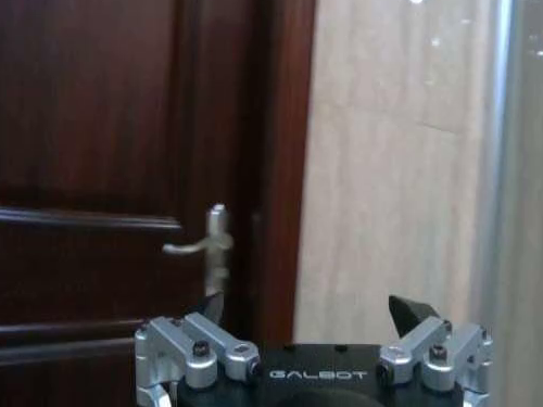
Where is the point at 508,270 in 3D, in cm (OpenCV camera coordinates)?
(60.2, 12.8, 85.6)

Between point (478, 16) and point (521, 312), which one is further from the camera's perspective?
point (521, 312)

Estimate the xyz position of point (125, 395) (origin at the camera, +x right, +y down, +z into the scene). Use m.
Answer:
(-0.258, 0.255, 0.640)

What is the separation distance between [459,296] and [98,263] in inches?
30.96

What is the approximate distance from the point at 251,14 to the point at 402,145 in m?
0.374

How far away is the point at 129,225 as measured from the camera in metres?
0.623

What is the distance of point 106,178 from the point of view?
60.8cm

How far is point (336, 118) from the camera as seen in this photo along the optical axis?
0.665 m

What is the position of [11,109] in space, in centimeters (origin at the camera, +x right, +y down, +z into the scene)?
(-39.9, -11.0, 55.1)

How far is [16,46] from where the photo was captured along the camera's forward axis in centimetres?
54.8

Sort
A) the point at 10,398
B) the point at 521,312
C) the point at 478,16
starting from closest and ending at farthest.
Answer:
the point at 10,398
the point at 478,16
the point at 521,312

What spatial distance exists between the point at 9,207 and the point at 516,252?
1082mm

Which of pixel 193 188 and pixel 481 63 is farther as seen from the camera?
pixel 481 63

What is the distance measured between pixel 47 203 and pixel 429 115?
2.461ft

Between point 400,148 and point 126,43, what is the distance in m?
0.551

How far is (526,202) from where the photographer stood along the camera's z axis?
86.5 cm

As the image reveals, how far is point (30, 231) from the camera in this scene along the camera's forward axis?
1.868ft

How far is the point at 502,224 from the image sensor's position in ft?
2.717

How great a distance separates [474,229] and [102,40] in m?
0.856

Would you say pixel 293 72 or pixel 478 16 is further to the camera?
pixel 478 16

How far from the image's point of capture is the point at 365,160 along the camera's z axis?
27.40 inches

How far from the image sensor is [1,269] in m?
0.560

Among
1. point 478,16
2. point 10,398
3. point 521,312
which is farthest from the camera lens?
point 521,312
